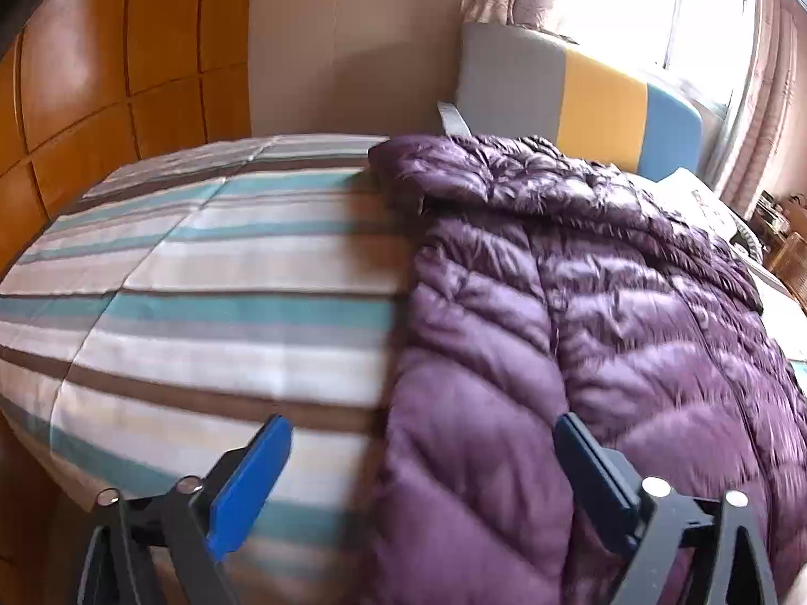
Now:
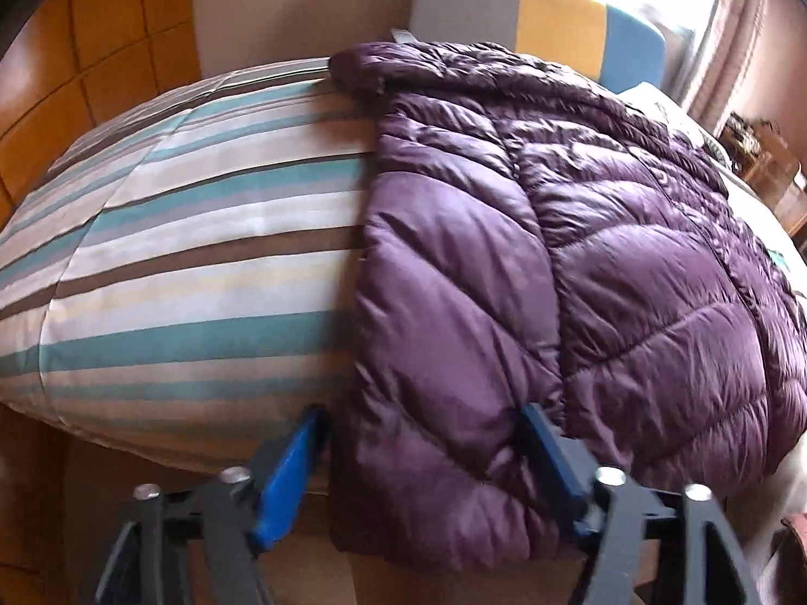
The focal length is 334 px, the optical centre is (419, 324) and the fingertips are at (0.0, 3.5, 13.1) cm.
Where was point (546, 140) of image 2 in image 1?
[592, 290]
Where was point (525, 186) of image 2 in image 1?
[563, 365]
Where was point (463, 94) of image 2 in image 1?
[508, 220]
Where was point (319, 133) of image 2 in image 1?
[351, 252]
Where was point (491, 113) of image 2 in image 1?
[536, 246]
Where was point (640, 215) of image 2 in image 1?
[677, 394]
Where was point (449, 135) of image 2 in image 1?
[488, 291]
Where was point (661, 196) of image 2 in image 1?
[700, 354]
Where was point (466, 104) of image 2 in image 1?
[511, 236]
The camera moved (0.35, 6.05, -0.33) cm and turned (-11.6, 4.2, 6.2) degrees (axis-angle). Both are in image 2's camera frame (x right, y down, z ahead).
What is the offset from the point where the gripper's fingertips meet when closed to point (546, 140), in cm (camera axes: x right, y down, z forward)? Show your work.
Same point in image 1: (592, 290)
Lens distortion: too large to triangulate
Depth by eye ≈ 20.9 cm
Right of the camera ≈ 9.5 cm
Down from the camera ≈ -13.7 cm
From the fingertips = (right, down, depth) - fingertips = (9.5, -13.7, 20.9) - (0.0, 3.5, 13.1) = (9.5, -17.2, 7.8) cm
Between the fingers? no
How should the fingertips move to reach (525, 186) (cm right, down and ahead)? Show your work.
Same point in image 1: (563, 365)
Lens distortion: too large to triangulate
Depth by eye ≈ 17.4 cm
Right of the camera ≈ 6.1 cm
Down from the camera ≈ -8.0 cm
From the fingertips = (right, down, depth) - fingertips = (6.1, -8.0, 17.4) - (0.0, 3.5, 13.1) = (6.1, -11.5, 4.3) cm
Between the fingers? no
